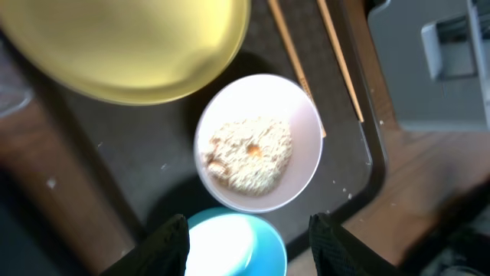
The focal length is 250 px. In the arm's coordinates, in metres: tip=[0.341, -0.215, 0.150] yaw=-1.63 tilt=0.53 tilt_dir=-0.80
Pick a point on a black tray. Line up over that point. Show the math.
Black tray: at (132, 140)
Where the gripper would land: (195, 171)
Gap right in the picture ~ -0.048 m
Gap up in the picture ~ 0.021 m
Picture right, in the arm's axes = (cos(yaw), sin(yaw)) = (cos(-1.63), sin(-1.63)) = (-0.059, -0.998)
Picture up, in the arm's axes = (-sin(yaw), cos(yaw)) = (0.998, -0.059)
Move = gap right * picture right + gap up * picture up = -0.048 * (-0.059, -0.998) + 0.021 * (0.998, -0.059) = (0.024, 0.047) m
Goal = tip + move = (0.341, -0.215) + (0.024, 0.047) = (0.365, -0.168) m
Length of the move = sqrt(0.024**2 + 0.047**2) = 0.053 m
Lined up to begin with (within 0.02 m)? 0.053 >= 0.02, so no
